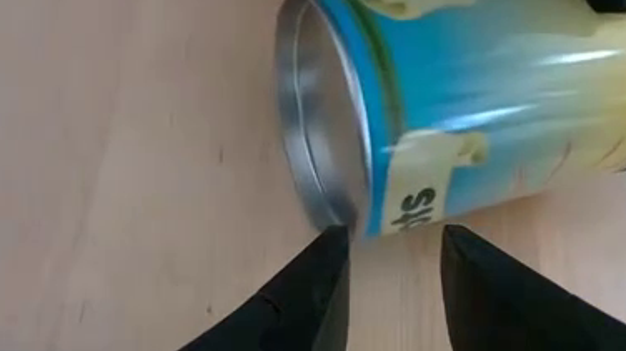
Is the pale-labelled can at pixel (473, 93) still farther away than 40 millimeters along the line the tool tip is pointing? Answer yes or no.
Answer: no
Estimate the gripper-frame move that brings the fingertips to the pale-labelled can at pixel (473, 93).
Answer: right by 0.019 meters, up by 0.026 meters and forward by 0.021 meters
